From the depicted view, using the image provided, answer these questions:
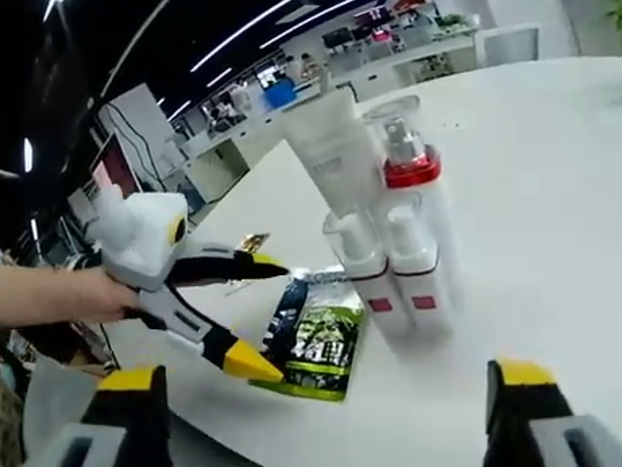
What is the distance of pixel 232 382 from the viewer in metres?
0.268

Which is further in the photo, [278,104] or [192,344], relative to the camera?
[278,104]

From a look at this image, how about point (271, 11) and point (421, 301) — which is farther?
point (271, 11)

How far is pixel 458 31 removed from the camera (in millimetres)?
3133

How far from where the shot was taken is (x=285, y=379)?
23.8 centimetres

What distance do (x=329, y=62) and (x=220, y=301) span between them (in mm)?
4946

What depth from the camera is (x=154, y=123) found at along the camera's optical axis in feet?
12.841

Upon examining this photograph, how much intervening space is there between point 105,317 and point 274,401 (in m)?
0.179

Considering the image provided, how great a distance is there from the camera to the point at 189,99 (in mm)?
4925

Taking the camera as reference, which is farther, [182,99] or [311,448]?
[182,99]

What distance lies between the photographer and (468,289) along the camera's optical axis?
0.218 metres

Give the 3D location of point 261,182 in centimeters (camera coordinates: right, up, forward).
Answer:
(-14.3, 14.5, 79.6)

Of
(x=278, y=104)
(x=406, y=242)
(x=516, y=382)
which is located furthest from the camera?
(x=278, y=104)

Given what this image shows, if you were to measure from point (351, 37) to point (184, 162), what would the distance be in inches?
137.07

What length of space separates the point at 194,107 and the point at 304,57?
239.2cm

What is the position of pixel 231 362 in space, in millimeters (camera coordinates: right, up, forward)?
(-61, -97, 193)

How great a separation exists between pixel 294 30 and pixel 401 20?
6.660ft

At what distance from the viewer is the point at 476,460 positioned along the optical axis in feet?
0.358

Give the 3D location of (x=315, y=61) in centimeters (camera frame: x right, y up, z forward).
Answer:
(3.8, 327.5, 468.7)

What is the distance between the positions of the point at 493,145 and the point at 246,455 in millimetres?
518

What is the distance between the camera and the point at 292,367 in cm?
24.5

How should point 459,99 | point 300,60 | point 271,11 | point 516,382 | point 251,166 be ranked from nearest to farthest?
point 516,382 → point 459,99 → point 251,166 → point 271,11 → point 300,60

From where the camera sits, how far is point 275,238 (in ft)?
1.567
